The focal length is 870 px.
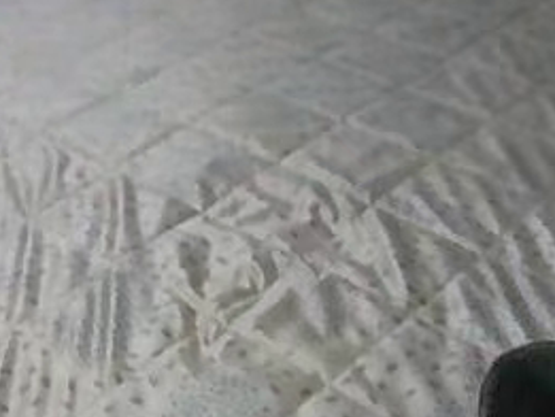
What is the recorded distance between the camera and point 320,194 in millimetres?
719

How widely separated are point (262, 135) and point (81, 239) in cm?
21.0

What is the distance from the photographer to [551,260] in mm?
667

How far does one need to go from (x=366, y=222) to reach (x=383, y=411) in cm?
19.6

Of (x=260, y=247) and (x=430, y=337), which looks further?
(x=260, y=247)

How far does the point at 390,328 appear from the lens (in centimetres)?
59.3

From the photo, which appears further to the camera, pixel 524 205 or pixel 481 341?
pixel 524 205

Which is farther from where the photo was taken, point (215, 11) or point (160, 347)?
point (215, 11)

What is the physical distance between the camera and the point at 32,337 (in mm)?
564

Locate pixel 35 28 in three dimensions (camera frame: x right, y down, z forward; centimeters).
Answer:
(-26.4, -19.4, 95.1)

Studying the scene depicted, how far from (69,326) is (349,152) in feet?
1.023

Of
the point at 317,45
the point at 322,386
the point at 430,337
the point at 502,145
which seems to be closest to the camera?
the point at 322,386

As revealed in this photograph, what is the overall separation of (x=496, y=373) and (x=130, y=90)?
2.532 ft

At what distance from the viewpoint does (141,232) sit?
66.5 cm

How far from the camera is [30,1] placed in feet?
3.304

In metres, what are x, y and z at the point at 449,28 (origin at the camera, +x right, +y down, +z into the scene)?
(0.180, -0.188, 0.992)

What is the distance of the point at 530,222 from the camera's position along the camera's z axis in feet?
2.311

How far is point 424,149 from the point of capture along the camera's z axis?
0.783 meters

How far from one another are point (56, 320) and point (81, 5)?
525mm

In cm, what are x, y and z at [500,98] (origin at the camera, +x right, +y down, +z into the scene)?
(20.6, -9.9, 86.7)

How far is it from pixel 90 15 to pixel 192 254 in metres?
0.441

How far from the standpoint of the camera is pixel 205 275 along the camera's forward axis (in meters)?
0.628

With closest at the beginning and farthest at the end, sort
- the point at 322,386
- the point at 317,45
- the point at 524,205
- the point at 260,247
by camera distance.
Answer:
the point at 322,386 < the point at 260,247 < the point at 524,205 < the point at 317,45
